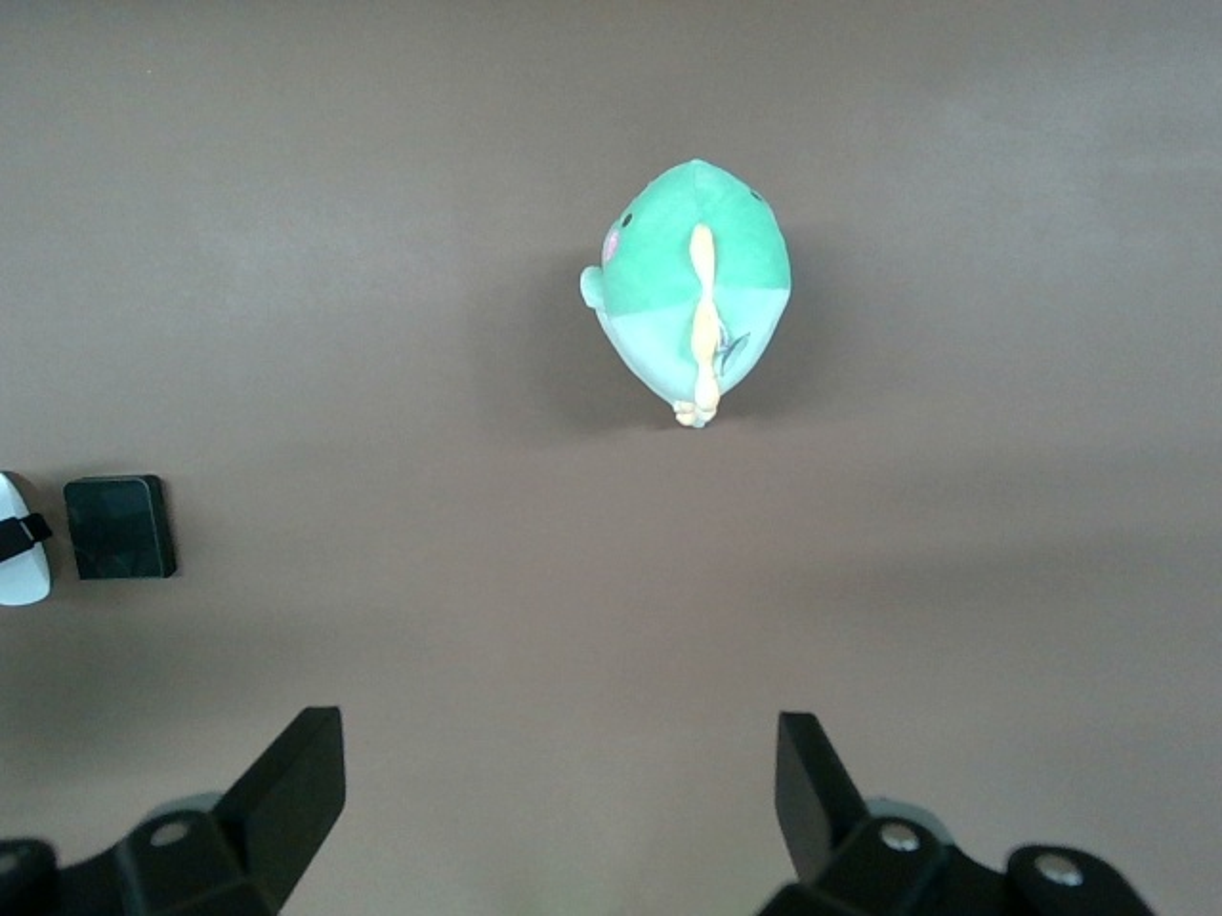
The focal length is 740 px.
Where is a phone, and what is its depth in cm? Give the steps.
Pixel: (119, 525)
Opposite edges: (112, 477), (128, 579)
Span in pixels = sqrt((128 - 112)^2 + (579 - 477)^2) = 103 px
Physical span: about 8.3 cm
Depth = focal length * physical span / span in pixels = 740 * 8.3 / 103 = 59.6 cm
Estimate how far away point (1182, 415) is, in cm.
54.9
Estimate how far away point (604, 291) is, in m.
0.418
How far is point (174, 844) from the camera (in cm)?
10.3
